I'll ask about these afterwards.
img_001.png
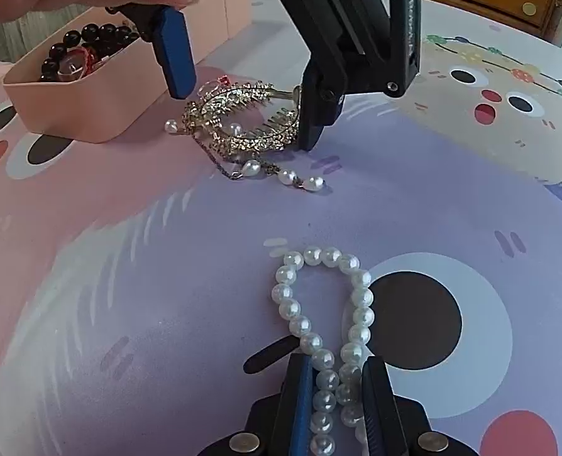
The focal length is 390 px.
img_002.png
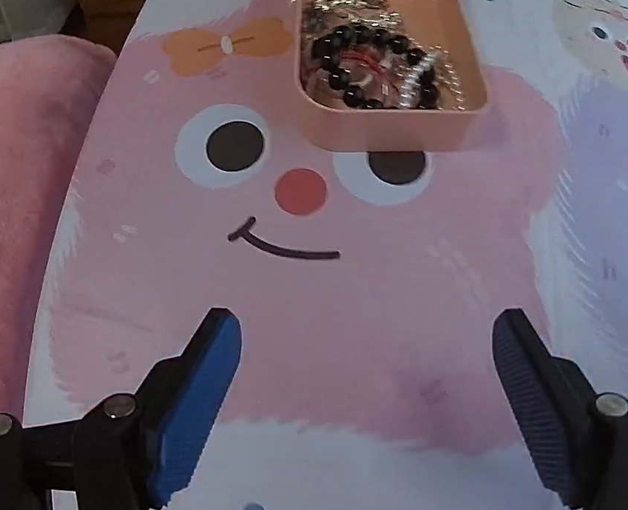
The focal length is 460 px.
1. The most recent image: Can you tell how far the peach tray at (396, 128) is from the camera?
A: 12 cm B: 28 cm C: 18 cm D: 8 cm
B
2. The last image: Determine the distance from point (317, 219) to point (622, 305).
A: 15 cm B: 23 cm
B
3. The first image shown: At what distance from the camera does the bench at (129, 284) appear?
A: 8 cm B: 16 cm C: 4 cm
B
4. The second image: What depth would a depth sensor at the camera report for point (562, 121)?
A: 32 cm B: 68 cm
A
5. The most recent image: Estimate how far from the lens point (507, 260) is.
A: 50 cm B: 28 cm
B
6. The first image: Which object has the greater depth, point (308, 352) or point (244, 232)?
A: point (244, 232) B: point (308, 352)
A
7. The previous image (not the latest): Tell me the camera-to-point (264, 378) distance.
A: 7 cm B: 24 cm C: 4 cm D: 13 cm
D
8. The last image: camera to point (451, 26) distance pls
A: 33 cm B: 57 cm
A
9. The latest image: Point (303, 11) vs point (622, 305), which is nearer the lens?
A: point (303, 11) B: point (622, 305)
B
